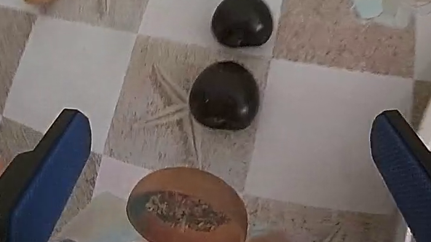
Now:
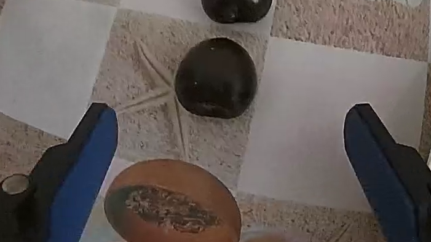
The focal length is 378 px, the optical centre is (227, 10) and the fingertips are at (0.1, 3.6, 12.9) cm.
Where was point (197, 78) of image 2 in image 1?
[208, 95]
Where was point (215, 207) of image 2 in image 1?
[225, 208]
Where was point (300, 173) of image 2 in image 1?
[299, 178]
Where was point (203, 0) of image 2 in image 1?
[213, 27]
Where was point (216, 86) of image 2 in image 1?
[225, 102]
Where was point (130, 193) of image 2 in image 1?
[149, 197]
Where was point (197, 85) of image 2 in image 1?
[208, 102]
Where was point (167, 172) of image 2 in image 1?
[182, 178]
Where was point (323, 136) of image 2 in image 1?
[320, 144]
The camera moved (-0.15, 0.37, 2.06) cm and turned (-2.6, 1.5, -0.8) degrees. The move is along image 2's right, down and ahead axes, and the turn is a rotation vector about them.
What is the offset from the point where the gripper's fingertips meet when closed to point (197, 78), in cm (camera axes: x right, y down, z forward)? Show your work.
Same point in image 1: (208, 95)
Lens distortion: small
Without the rotation = (208, 95) rotated by (2.6, -1.5, 0.8) degrees = (197, 77)
Parallax in y = 77 - 78 = -1 px, too small to triangulate
Depth ≈ 12.4 cm
Right of the camera = (x - centre x) · depth / focal length = (197 - 227) · 12.4 / 378 = -1.0 cm
Down from the camera = (y - centre y) · depth / focal length = (78 - 10) · 12.4 / 378 = 2.2 cm
Offset = (right, down, depth) - fingertips = (-1.0, 2.2, 12.4) - (0.1, 3.6, 12.9) = (-1.1, -1.4, -0.5) cm
Would the fingertips close on that exact spot? maybe
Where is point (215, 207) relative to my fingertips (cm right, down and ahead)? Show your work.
Same point in image 1: (225, 208)
Lens distortion: too large to triangulate
Depth ≈ 12.4 cm
Right of the camera ≈ -0.4 cm
Down from the camera ≈ 7.1 cm
Offset = (right, down, depth) - fingertips = (-0.4, 7.1, 12.4) - (0.1, 3.6, 12.9) = (-0.5, 3.5, -0.5) cm
Would the fingertips close on that exact spot? no
